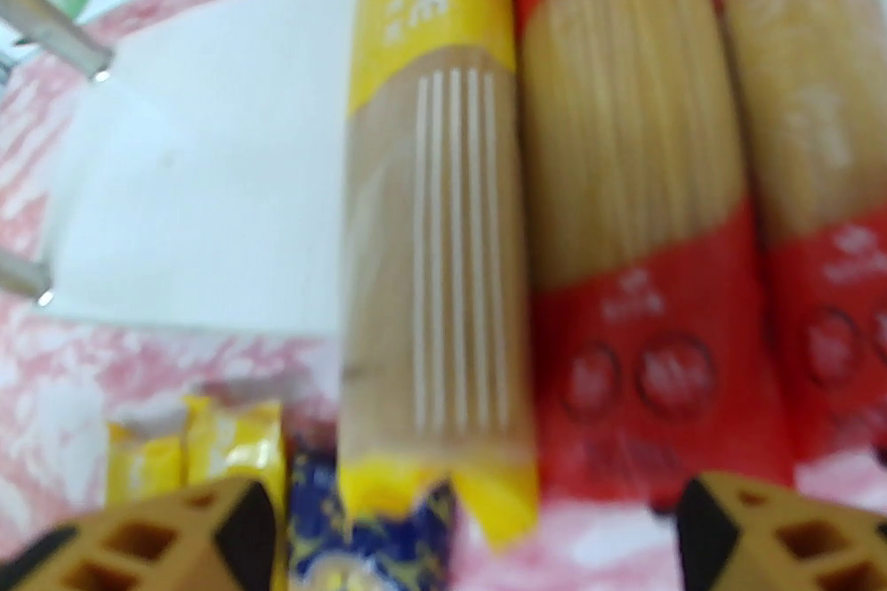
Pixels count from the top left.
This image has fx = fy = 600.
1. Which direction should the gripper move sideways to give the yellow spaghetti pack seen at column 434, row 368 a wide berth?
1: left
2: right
2
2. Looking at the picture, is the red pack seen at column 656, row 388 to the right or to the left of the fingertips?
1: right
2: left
1
